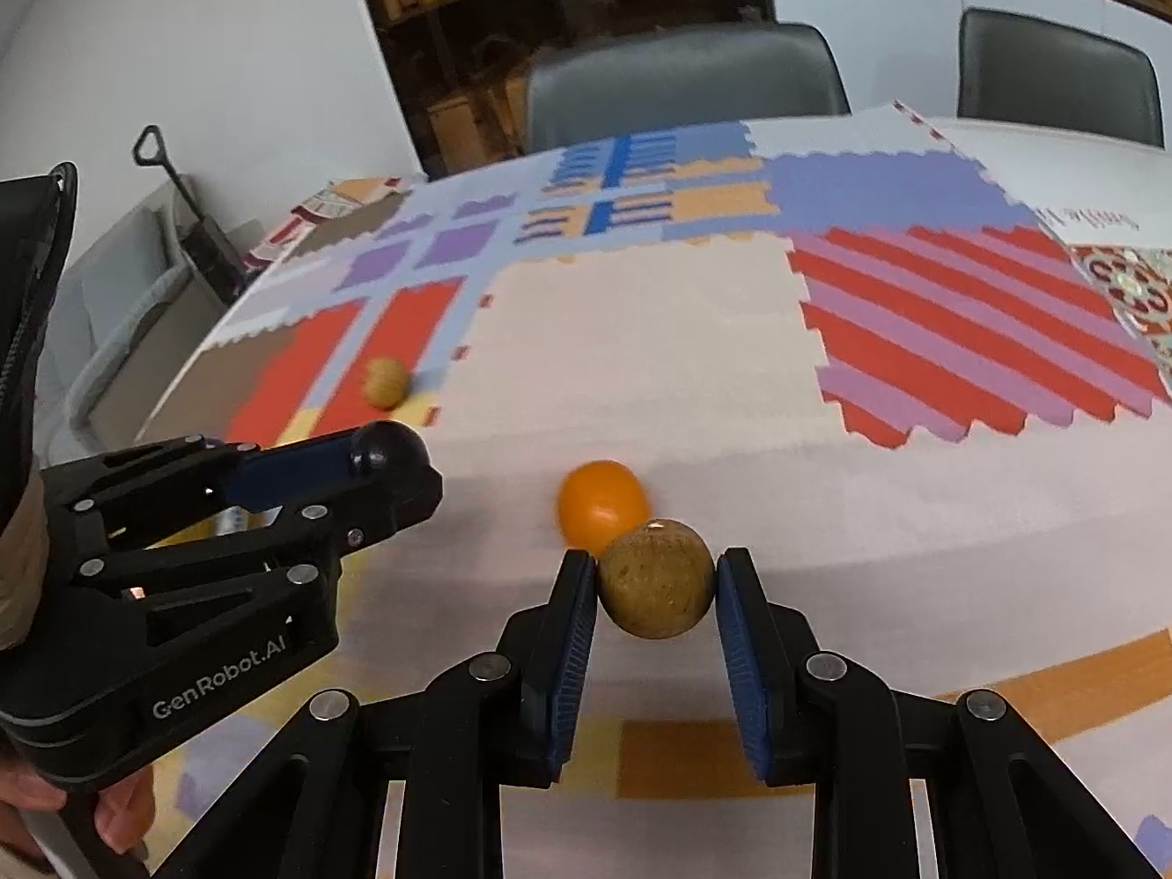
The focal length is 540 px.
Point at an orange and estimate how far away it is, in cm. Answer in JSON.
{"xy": [601, 500], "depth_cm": 17.0}
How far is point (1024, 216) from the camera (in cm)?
30.3
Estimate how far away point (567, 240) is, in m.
0.362
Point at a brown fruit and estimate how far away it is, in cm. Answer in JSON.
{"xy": [659, 581], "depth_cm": 11.0}
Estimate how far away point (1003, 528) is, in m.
0.163
